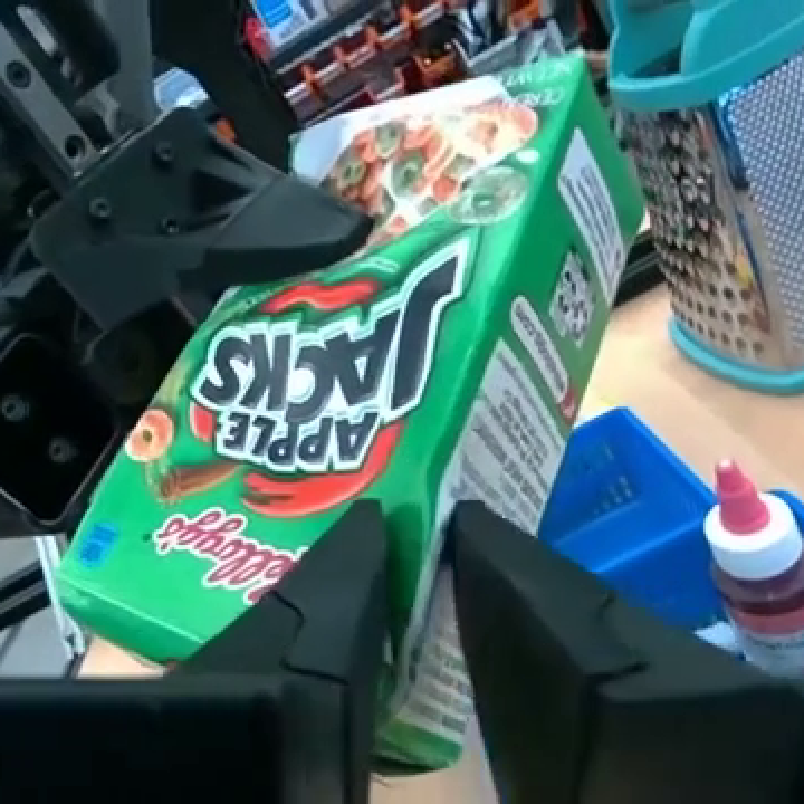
Q: Does shifting the gripper leftward increase its distance from the metal grater? Format: JSON
A: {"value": true}
Q: To end up at the basket at (621, 523), should the metal grater be nudged left or right? Format: JSON
A: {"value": "left"}
Q: Which direction, right or left, gets the basket at (621, 523) over to the green cereal box at (378, 378)? Format: JSON
A: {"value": "left"}
Q: which direction in depth does the metal grater travel to get to the green cereal box at (378, 378): farther from the camera or closer to it? Format: JSON
A: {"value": "closer"}
